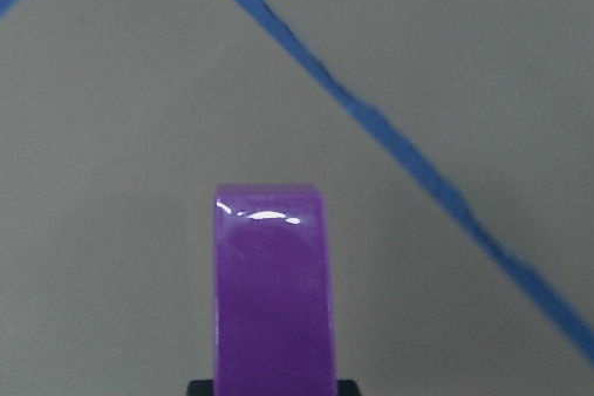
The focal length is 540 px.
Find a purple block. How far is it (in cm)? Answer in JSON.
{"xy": [274, 308], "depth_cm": 14.4}
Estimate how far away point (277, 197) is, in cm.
15.0
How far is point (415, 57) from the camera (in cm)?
23.5
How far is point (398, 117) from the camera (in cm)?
23.3
